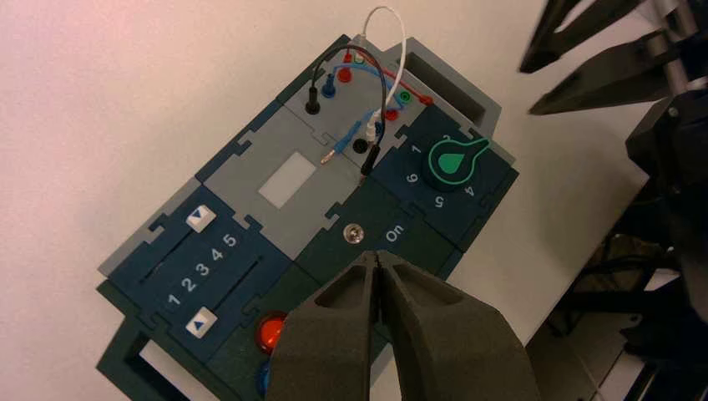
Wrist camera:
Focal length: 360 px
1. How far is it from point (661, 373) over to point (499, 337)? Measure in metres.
Estimated: 0.444 metres.
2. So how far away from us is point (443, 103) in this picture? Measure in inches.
About 13.7 inches.
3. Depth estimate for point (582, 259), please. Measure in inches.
Its depth is about 16.7 inches.
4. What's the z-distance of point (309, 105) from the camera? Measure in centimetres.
It's about 31.8 centimetres away.
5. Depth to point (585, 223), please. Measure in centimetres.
Point (585, 223) sits about 43.5 centimetres away.
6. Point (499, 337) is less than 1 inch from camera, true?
no
